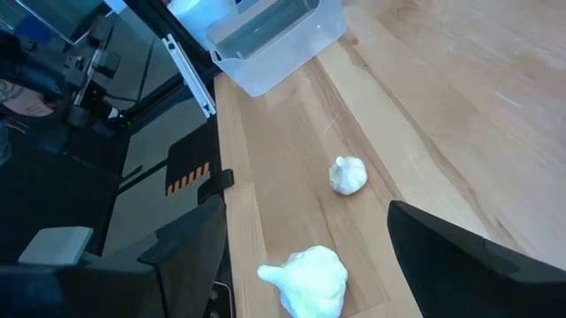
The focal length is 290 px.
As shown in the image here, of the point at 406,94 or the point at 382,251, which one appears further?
the point at 406,94

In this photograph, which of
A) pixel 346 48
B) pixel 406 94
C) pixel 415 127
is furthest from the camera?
pixel 346 48

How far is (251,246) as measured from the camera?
299mm

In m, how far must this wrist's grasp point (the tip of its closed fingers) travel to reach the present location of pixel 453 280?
0.050

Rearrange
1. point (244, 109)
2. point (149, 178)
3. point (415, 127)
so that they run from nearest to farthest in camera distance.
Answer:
point (415, 127) < point (244, 109) < point (149, 178)

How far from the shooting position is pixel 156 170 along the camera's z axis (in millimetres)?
2269

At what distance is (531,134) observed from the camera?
0.723 ft

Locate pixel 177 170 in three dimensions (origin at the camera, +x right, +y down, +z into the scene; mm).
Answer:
(-801, 67, 2137)

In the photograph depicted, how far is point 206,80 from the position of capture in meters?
0.536

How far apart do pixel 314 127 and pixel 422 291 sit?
0.270 metres

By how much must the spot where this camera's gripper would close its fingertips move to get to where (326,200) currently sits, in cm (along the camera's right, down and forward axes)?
(3.1, 2.1, 17.2)

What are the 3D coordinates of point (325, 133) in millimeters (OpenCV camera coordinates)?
(46, -31, 330)

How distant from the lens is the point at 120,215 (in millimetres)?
2179

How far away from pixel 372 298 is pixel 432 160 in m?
0.126

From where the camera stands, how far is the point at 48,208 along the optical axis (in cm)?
186.0

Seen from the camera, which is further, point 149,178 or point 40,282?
point 149,178

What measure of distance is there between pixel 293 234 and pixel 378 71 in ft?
0.705

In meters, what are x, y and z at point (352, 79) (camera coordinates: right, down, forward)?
(0.084, -0.100, 0.354)

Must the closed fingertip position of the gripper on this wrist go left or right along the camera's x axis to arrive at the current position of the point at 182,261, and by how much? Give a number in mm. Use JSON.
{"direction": "left", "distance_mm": 34}

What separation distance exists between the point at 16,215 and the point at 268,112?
206.5cm

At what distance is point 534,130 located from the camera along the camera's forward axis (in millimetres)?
221

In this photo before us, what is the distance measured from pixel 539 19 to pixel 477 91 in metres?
0.094

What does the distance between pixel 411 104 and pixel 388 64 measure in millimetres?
74

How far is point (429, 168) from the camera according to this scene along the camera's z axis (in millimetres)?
247

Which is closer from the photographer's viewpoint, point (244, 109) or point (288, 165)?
point (288, 165)

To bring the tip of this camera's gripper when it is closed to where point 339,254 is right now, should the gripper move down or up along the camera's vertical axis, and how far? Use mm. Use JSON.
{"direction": "down", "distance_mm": 62}

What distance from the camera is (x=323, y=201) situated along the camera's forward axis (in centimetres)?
28.4
